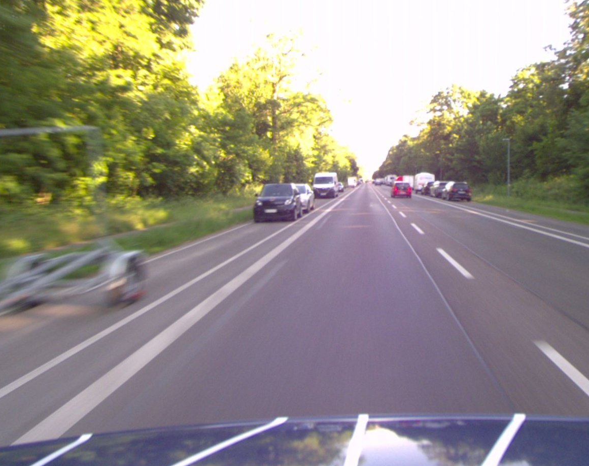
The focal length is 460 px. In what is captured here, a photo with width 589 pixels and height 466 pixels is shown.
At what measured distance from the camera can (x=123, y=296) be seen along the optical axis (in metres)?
6.37

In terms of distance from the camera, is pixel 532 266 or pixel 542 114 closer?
pixel 532 266

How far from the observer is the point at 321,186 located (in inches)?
1642

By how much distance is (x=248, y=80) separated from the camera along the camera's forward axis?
49.2 meters

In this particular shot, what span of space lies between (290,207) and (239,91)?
3890 centimetres

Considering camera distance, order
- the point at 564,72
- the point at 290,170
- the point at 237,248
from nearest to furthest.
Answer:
the point at 237,248, the point at 564,72, the point at 290,170

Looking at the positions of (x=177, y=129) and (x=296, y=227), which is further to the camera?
(x=177, y=129)

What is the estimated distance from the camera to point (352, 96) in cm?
5695

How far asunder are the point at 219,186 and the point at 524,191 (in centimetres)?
2422

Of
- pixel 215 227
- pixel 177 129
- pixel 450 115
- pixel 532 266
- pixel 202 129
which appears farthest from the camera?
pixel 450 115

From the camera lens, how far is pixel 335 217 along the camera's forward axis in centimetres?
2053

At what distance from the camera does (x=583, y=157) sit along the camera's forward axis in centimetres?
2208

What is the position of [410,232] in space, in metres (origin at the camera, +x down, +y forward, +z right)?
(0.00, 14.10, 3.61)

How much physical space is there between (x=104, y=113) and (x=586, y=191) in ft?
81.3

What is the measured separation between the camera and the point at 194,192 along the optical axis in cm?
3231

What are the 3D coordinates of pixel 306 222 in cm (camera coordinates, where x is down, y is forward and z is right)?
(-46, 1885, 55)

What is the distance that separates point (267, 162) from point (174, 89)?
15.1 m

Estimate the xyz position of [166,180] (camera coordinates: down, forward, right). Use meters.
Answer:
(-2.80, 25.09, -6.50)

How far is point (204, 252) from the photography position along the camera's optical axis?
12217 millimetres

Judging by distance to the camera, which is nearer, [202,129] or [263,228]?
[263,228]

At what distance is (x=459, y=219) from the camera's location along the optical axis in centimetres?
1831

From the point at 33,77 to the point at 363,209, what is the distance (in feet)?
50.2

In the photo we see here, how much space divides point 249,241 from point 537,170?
118 feet
